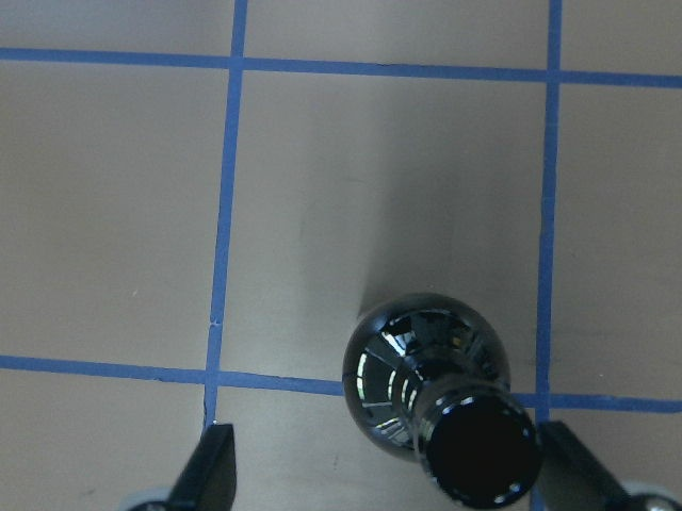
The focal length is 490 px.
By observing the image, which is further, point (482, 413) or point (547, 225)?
point (547, 225)

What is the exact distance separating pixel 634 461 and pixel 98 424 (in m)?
0.392

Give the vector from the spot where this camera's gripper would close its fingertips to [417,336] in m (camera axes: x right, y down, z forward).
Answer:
(0.016, -0.026, 0.034)

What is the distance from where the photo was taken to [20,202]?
37.5 cm

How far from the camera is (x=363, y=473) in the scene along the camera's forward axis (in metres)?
0.357

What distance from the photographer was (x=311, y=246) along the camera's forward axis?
0.368 m

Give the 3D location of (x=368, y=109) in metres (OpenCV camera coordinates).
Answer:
(0.017, -0.110, 0.372)

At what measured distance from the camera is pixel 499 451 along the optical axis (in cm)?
11.8

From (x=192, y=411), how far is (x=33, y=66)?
0.293 meters

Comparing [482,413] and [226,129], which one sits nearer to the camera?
[482,413]

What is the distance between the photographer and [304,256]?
367mm

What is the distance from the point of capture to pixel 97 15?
381 millimetres

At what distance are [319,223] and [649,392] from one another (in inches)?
10.62

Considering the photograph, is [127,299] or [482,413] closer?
[482,413]

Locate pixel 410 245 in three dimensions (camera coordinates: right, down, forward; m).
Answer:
(0.048, -0.007, 0.365)

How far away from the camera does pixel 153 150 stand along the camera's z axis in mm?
375

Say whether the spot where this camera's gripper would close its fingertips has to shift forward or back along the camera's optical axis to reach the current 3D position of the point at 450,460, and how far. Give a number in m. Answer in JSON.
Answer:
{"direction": "back", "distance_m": 0.044}

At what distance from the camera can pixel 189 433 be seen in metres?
0.362

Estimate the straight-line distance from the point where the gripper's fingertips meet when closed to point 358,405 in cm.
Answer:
4.6

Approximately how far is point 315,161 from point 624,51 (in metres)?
0.246

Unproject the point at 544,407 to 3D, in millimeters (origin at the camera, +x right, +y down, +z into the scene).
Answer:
(144, 111, 356)

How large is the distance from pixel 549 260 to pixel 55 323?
0.370m

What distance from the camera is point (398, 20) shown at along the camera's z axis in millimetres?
375

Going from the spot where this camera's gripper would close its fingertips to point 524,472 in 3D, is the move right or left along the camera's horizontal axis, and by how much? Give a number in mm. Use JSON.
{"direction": "right", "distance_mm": 31}

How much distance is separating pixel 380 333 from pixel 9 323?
316 millimetres
